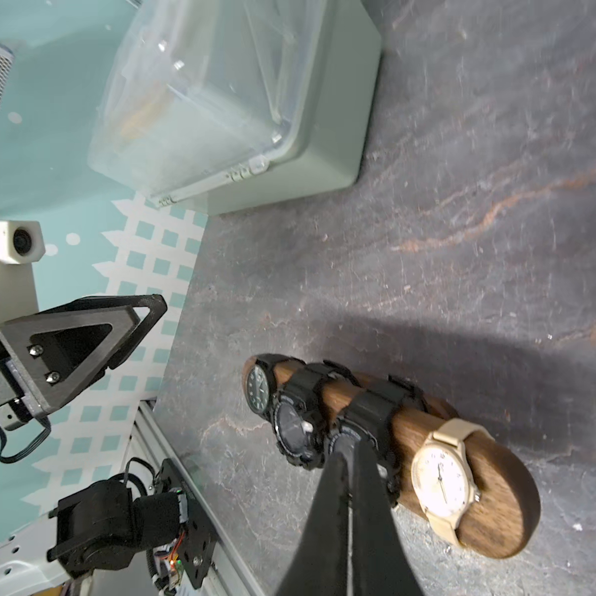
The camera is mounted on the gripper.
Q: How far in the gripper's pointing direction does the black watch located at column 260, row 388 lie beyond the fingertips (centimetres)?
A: Approximately 16.2 centimetres.
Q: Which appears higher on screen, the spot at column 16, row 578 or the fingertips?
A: The fingertips.
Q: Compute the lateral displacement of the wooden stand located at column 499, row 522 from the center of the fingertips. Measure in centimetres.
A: Right: 7.3 centimetres.
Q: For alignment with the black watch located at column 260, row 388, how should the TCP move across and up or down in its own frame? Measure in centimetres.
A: Left: 7.5 centimetres and down: 11.4 centimetres.
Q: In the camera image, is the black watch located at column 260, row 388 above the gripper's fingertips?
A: Yes.
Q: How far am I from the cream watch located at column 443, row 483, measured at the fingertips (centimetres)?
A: Approximately 9.6 centimetres.
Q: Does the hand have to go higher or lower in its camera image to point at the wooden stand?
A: Down.
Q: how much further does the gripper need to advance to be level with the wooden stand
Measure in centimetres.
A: Approximately 3.3 centimetres.
